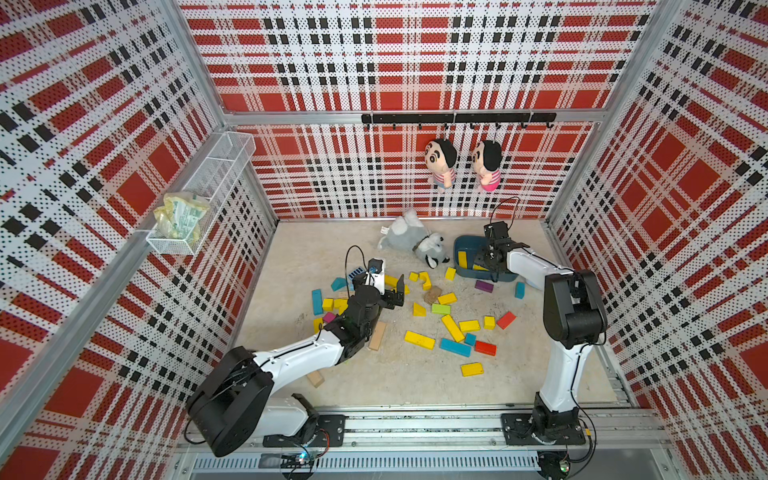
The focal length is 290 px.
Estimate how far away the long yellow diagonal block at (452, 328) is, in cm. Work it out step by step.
Edges: (444, 316), (461, 341)
Actual span ≈ 9.1 cm
Span in pixels = sqrt((461 - 444)^2 + (341 - 316)^2) = 30 px
Depth = focal length * actual span / span in pixels = 290 * 9.1 / 30 = 88.0 cm
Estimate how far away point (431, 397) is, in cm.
80.3
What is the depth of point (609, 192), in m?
0.937
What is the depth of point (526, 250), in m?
0.726
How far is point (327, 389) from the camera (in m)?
0.827
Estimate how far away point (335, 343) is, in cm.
59.5
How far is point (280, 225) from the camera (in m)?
1.256
